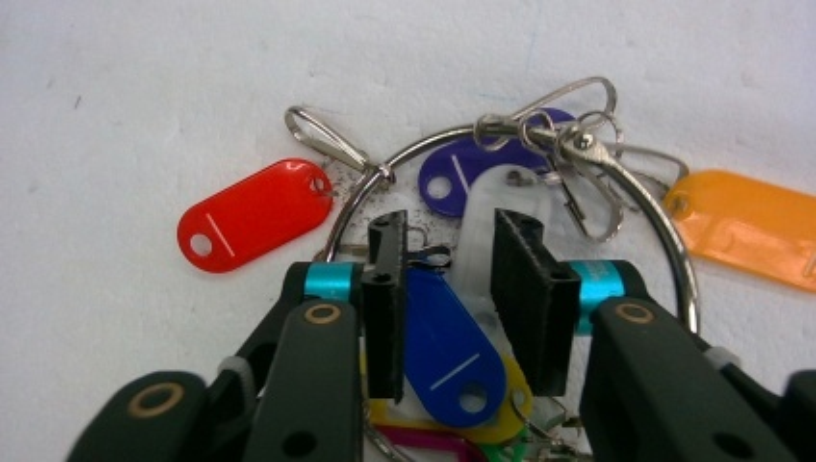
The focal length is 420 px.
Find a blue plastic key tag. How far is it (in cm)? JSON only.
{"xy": [455, 368], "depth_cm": 10.8}
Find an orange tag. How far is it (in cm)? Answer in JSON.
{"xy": [743, 218], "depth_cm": 10.2}
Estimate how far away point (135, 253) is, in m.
0.132
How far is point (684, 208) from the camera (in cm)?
10.6
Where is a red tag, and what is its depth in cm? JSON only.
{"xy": [270, 206], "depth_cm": 11.9}
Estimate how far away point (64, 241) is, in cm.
13.7
